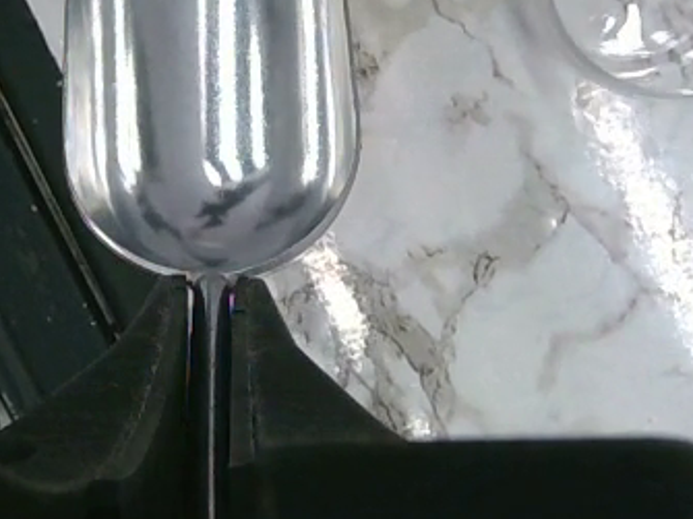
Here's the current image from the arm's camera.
1. How far is the spot at pixel (263, 38) from me, looking through this camera?
12.4 centimeters
2. Camera distance of the spot at pixel (478, 245)?
32.3 centimeters
3. From the camera, how far is the spot at pixel (462, 336)?
33.4 centimeters
4. I'd like to know the distance between the spot at pixel (263, 38) and the spot at pixel (387, 85).
19.0 centimeters
5. Does the camera see the spot at pixel (327, 13) at a greater distance than the spot at pixel (398, 92)? (yes/no)
no
